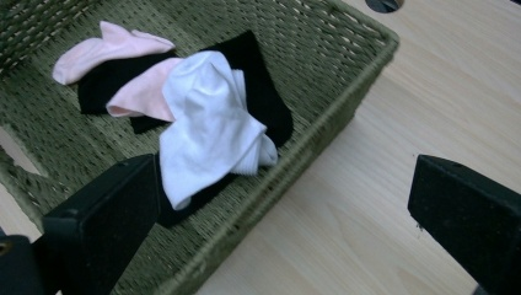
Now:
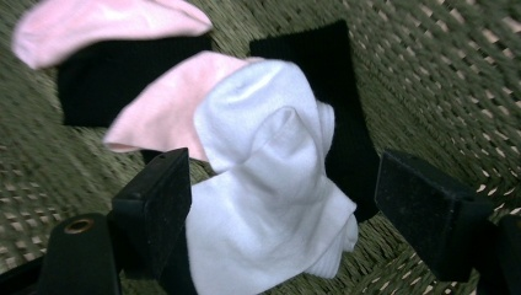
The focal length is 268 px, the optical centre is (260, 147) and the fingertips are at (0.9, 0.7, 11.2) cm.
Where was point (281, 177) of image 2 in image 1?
[209, 103]
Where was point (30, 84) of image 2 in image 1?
[61, 96]
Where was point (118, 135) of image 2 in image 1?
[116, 101]
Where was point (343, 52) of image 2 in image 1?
[254, 48]
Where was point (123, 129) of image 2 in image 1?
[119, 98]
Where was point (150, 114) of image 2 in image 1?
[135, 91]
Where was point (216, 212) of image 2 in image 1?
[178, 141]
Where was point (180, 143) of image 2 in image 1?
[155, 111]
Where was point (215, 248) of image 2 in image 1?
[177, 164]
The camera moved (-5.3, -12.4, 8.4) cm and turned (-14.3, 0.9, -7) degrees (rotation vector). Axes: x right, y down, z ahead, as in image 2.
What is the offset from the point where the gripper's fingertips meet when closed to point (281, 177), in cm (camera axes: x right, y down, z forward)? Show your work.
Same point in image 1: (209, 103)
Lens distortion: small
With the camera's turn undone = (209, 103) rotated by (14.3, -0.9, 7) degrees = (211, 23)
Disparity in y = 23 - 177 = -154 px
Pixels from centre = 23 - 147 = -124 px
Depth = (focal length · move down - pixels from centre · move ahead) / disparity = (268 · (-12.4) - (-124) · 8.4) / (-154) = (-3323.2 - (-1041.6)) / (-154) = -2281.6 / (-154) = 14.8 cm
Right of the camera = (x - centre x) · depth / focal length = (281 - 260) · 14.8 / 268 = 1.2 cm
Down from the camera = (y - centre y) · depth / focal length = (177 - 147) · 14.8 / 268 = 1.7 cm
From the fingertips = (right, down, depth) - fingertips = (1.2, 1.7, 14.8) - (0.9, 0.7, 11.2) = (0.3, 1.0, 3.6) cm
If I closed now, would that point be between the fingertips? no
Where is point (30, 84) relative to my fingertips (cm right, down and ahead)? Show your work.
Same point in image 1: (61, 96)
Lens distortion: small
With the camera's turn undone = (61, 96) rotated by (14.3, -0.9, 7) degrees = (47, -7)
Disparity in y = -7 - 84 = -91 px
Pixels from centre = -7 - 147 = -154 px
Depth = (focal length · move down - pixels from centre · move ahead) / disparity = (268 · (-12.4) - (-154) · 8.4) / (-91) = (-3323.2 - (-1293.6)) / (-91) = -2029.6 / (-91) = 22.3 cm
Right of the camera ≈ -19.3 cm
Down from the camera ≈ -5.3 cm
From the fingertips = (right, down, depth) - fingertips = (-19.3, -5.3, 22.3) - (0.9, 0.7, 11.2) = (-20.2, -6.0, 11.1) cm
If I closed now, would that point be between the fingertips? no
